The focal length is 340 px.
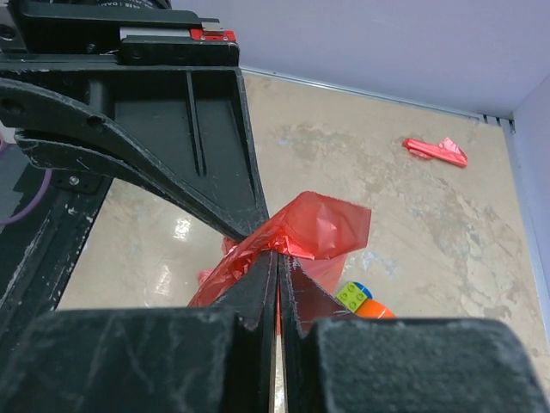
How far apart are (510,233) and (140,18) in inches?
25.57

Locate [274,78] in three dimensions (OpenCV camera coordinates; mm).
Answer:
(-15, -270, 685)

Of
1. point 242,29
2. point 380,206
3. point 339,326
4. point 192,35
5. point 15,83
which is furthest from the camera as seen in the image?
point 242,29

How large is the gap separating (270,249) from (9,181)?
56.2 cm

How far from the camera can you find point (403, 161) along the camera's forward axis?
62.8 cm

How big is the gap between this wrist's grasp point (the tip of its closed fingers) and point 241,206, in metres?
0.027

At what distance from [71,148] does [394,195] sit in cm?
52.6

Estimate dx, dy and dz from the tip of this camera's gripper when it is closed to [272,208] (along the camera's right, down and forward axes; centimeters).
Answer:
(-1.3, -2.3, 39.9)

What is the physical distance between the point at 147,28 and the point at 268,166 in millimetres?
442

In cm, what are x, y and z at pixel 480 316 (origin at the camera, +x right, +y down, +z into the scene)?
(30.3, 15.9, 51.0)

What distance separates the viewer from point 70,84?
139 millimetres

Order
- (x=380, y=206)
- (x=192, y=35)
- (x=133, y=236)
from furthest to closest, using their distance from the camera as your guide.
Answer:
(x=380, y=206) > (x=133, y=236) > (x=192, y=35)

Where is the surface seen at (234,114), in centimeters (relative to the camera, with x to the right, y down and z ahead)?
(-2.2, -4.5, 15.8)

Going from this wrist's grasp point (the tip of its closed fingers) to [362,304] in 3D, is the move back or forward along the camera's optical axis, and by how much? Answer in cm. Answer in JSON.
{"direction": "forward", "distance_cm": 31.0}

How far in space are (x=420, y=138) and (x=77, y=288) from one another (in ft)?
2.087

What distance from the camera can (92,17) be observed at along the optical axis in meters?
0.138

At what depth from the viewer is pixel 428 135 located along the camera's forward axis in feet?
2.187

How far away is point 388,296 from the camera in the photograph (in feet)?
1.660

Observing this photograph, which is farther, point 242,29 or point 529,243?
point 242,29

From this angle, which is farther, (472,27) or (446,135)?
(446,135)

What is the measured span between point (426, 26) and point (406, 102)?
15.2 cm

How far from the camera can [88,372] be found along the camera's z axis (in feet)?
0.098

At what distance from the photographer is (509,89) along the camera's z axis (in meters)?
0.699

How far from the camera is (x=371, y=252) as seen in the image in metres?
0.535

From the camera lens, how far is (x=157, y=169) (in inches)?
5.44

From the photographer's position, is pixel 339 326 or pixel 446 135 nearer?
pixel 339 326

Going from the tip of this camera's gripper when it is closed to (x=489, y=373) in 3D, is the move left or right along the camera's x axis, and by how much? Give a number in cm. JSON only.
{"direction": "right", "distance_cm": 2.0}
